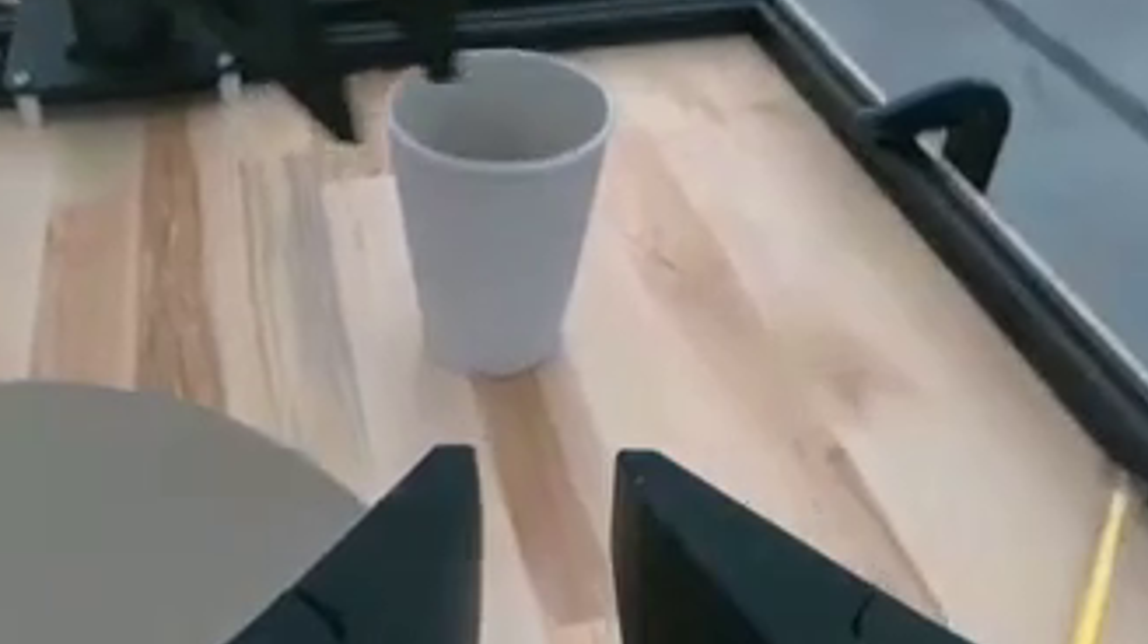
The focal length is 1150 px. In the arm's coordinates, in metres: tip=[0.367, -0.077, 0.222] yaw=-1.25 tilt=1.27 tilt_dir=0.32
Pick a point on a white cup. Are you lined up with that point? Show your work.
White cup: pixel (498, 204)
Spot straight below the gripper: below the picture
Gap right in the picture ≈ 0.008 m
Gap up in the picture ≈ 0.251 m
Picture right, in the arm's axes = (cos(yaw), sin(yaw)) = (cos(-1.25), sin(-1.25)) = (0.315, -0.949)
Picture up, in the arm's axes = (-sin(yaw), cos(yaw)) = (0.949, 0.315)
Move = gap right × picture right + gap up × picture up = 0.008 × (0.315, -0.949) + 0.251 × (0.949, 0.315) = (0.241, 0.071) m
Target = tip + move = (0.367, -0.077) + (0.241, 0.071) = (0.608, -0.006) m
Length of the move = √(0.241² + 0.071²) = 0.251 m
Lined up (within 0.02 m)? 0.251 ≥ 0.02, so no
